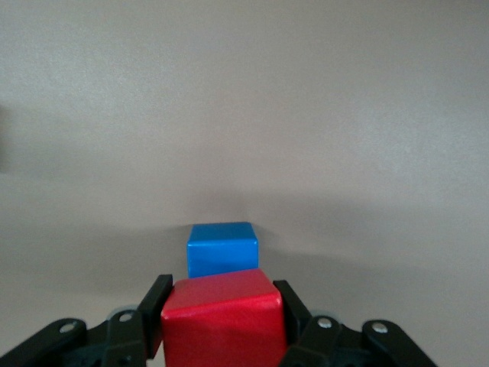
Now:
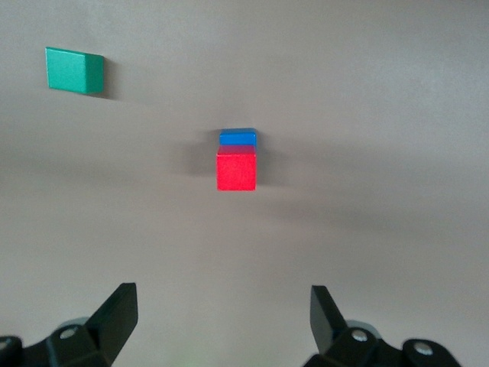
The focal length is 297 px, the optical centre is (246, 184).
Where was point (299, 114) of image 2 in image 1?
[328, 199]
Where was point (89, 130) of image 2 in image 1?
out of view
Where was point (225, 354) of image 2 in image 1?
out of view
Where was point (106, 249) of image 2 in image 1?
out of view
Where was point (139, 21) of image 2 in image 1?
[46, 33]
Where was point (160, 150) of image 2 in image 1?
[76, 261]
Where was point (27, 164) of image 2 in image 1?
out of view
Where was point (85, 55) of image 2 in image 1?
out of view
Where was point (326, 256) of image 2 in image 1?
out of view
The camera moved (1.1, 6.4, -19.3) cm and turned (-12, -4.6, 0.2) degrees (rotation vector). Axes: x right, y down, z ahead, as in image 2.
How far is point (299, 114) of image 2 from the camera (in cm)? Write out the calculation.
Same point in image 1: (328, 199)
Lens distortion: small
Corrected for the turn = (328, 199) rotated by (12, 4.6, -0.2) degrees = (355, 136)
Shift in x = 355 - 299 = 56 px
Pixels from centre = 355 - 246 = 109 px
Depth = (focal length · move right - pixels from centre · move ahead) / shift = (297 · 1.1 - 109 · (-19.3)) / 56 = (326.7 - (-2103.7)) / 56 = 2430.4 / 56 = 43.4 cm
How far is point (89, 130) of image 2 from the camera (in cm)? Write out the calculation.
Same point in image 1: out of view, so can't triangulate
Estimated depth ≈ 44.2 cm
